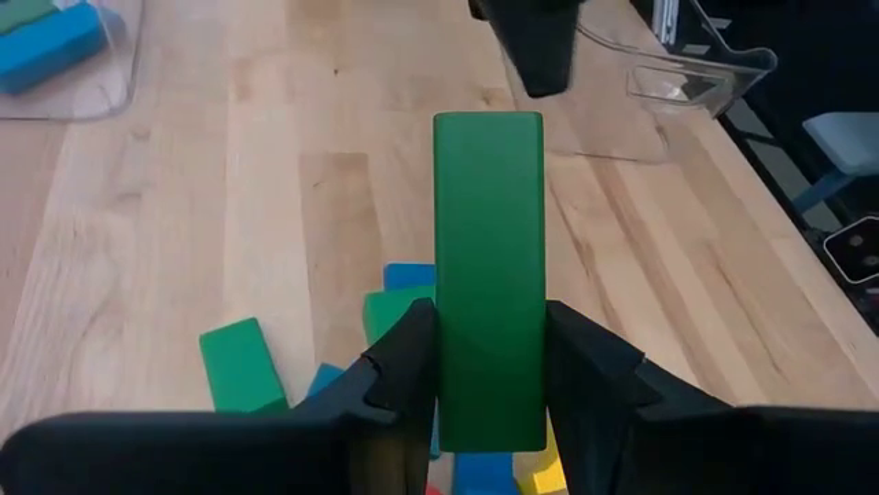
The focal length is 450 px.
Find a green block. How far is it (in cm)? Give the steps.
Pixel: (489, 261)
Edges: (488, 111), (491, 451)
Span in the image = √((491 - 488)² + (451 - 111)²) = 340 px
Physical span ≈ 7.2 cm
Distance from the camera = focal length · physical span / span in the image = 450 · 7.2 / 340 = 9.5 cm
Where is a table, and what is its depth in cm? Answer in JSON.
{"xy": [180, 206], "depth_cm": 26.9}
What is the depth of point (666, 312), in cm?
31.1
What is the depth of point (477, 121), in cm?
9.5
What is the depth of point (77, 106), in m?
0.290
